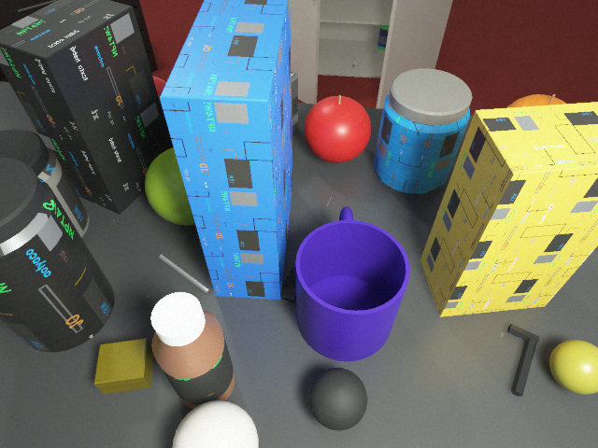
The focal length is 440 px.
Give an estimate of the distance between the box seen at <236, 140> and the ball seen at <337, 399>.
18.5 centimetres
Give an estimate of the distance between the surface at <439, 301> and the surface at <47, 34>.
39.1 centimetres
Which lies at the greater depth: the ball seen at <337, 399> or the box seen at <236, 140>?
the ball
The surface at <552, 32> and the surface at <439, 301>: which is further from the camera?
the surface at <552, 32>
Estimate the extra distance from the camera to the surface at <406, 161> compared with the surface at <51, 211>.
15.4 centimetres
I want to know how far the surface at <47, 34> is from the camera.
35.0 centimetres
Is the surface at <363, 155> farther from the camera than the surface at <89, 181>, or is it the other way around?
the surface at <363, 155>
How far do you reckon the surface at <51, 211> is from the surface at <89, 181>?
16.0 centimetres
